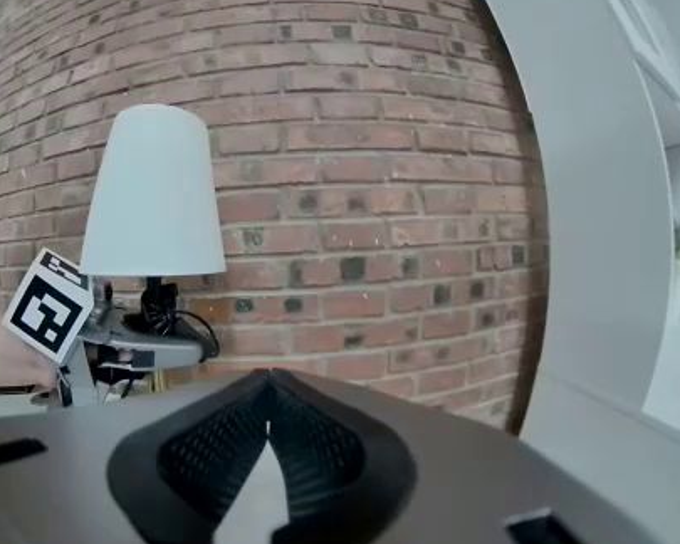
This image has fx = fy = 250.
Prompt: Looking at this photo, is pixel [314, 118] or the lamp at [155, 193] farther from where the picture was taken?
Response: pixel [314, 118]

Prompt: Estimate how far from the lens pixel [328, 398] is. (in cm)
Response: 9.1 cm

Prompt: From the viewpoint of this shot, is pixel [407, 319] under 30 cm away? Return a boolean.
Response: false

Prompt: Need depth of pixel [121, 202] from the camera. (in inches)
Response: 6.6 in

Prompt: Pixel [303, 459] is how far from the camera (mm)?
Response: 88 mm

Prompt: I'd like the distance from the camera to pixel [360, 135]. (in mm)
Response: 429 mm

